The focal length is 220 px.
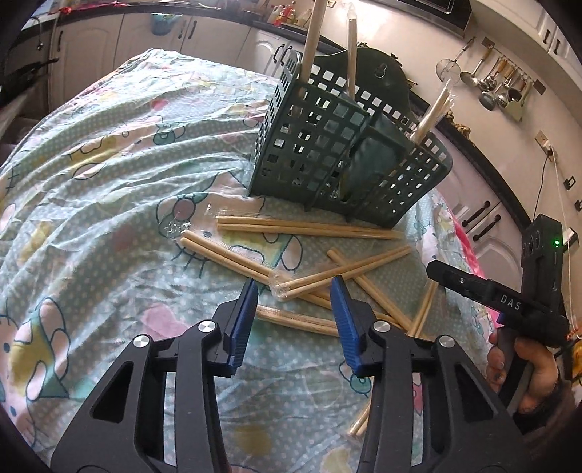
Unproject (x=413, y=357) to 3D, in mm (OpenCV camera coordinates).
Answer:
(43, 44, 62)

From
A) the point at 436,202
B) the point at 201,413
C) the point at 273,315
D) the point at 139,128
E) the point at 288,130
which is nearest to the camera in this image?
the point at 201,413

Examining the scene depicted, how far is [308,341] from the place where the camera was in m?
0.131

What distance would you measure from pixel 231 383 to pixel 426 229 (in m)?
0.328

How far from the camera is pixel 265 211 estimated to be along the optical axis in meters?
0.184

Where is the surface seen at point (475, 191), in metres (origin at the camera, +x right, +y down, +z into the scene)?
(0.582, -0.128, 0.520)

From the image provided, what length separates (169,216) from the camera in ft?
0.450

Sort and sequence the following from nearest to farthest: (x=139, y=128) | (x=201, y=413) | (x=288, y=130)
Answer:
(x=201, y=413)
(x=288, y=130)
(x=139, y=128)

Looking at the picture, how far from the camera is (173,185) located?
6.20 inches

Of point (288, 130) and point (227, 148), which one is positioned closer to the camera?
point (288, 130)

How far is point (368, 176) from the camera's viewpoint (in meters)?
0.189

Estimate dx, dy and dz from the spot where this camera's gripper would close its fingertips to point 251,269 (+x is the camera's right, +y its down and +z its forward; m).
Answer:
(-0.025, -0.011, 0.012)

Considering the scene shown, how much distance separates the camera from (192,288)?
4.75 inches

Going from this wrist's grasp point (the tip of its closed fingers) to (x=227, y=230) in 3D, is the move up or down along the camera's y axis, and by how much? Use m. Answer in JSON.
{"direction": "up", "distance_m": 0.035}

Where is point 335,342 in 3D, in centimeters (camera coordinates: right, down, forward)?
(3.1, 7.5, 13.8)

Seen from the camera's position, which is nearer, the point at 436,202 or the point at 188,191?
the point at 188,191

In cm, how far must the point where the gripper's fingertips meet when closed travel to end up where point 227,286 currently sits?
3.8

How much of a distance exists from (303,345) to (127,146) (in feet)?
0.736

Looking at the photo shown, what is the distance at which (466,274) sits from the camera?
0.155 m

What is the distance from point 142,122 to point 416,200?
0.314 metres

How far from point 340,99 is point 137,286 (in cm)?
17.3

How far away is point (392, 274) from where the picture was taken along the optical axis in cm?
20.7

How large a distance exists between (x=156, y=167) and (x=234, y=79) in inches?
12.98

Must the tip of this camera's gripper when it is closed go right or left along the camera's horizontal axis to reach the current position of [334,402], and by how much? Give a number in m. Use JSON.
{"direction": "right", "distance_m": 0.028}

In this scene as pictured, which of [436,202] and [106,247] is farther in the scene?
[436,202]

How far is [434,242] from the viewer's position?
0.896 feet

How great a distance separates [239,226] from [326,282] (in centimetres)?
7.5
